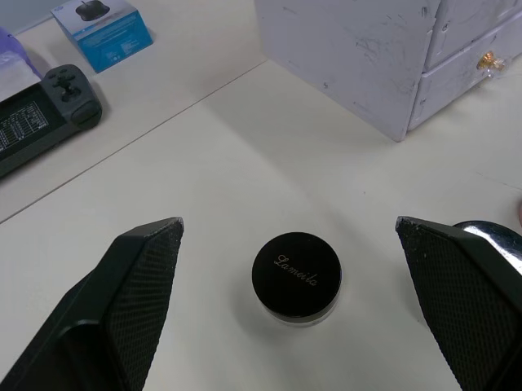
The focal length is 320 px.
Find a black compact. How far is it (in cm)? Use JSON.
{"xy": [296, 278], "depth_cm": 18.7}
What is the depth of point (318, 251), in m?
0.194
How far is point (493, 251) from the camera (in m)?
0.070
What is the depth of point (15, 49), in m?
0.390
